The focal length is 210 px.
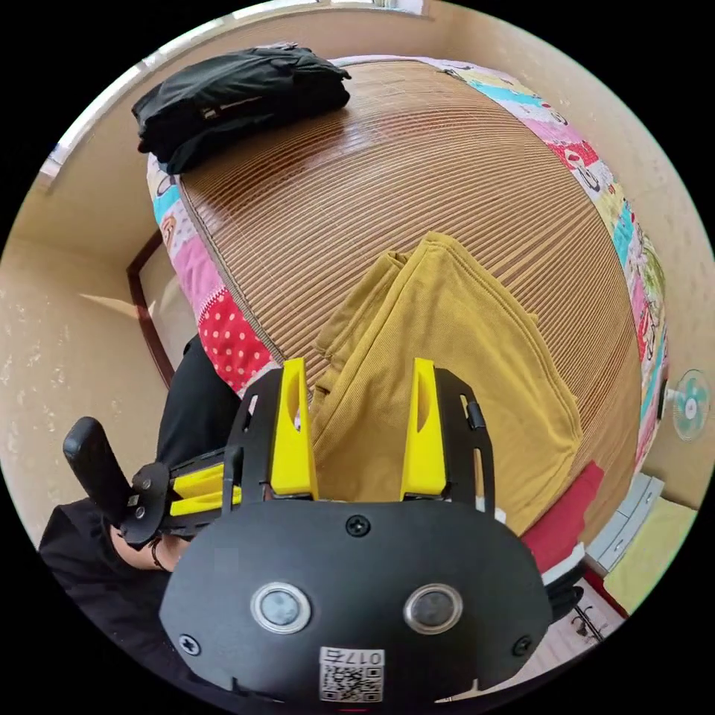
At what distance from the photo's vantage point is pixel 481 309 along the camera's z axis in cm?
16.2

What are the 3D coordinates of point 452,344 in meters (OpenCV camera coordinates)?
(0.080, -0.017, 0.163)

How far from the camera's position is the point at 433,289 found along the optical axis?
157mm

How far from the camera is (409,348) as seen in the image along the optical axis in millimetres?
162

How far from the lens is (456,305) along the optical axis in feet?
0.53

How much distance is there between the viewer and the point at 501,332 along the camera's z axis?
0.540 ft

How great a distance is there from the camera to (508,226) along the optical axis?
0.16 meters

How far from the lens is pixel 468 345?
0.16 meters

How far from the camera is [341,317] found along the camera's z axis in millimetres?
162

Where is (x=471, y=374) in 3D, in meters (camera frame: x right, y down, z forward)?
(0.100, 0.008, 0.166)

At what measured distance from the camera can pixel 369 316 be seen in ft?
0.53
